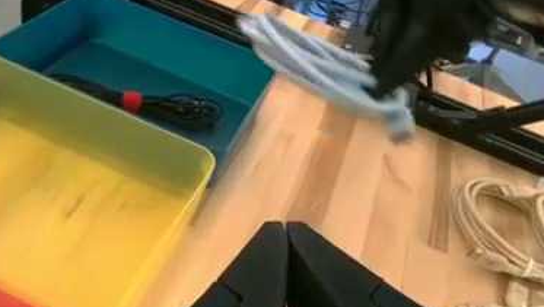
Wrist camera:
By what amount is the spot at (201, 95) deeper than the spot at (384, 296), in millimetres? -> Approximately 511 millimeters.
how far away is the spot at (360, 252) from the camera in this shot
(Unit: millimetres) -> 469 millimeters.
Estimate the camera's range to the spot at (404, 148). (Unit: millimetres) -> Looks like 619 millimeters.
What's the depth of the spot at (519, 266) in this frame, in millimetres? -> The camera is 486 millimeters from the spot at (519, 266).
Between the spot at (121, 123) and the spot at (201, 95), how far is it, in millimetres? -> 171 millimeters
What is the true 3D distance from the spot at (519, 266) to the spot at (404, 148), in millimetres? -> I get 196 millimeters.
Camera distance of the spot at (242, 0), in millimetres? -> 799 millimeters.
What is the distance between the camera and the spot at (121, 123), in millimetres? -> Approximately 424 millimeters.
